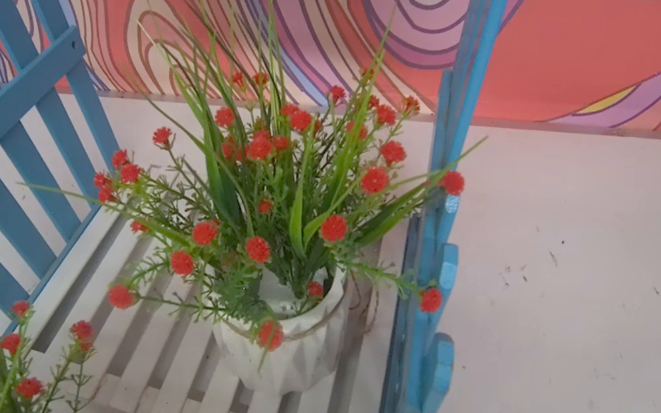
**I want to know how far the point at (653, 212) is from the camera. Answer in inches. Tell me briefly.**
From the viewpoint of this photo, the point at (653, 212) is 17.1 in away.

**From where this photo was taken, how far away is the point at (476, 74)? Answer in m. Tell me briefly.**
Relative to the camera, the point at (476, 74) sits at a depth of 0.193 m.

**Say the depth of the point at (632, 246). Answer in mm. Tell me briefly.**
From the viewpoint of this photo, the point at (632, 246) is 408 mm away.

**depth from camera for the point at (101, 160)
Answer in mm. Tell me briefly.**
From the lens, the point at (101, 160) is about 460 mm away.

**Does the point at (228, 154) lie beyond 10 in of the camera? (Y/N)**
N

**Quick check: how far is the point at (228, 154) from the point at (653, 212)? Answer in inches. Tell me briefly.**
Measured point to point, the point at (228, 154) and the point at (653, 212) are 16.0 in apart.

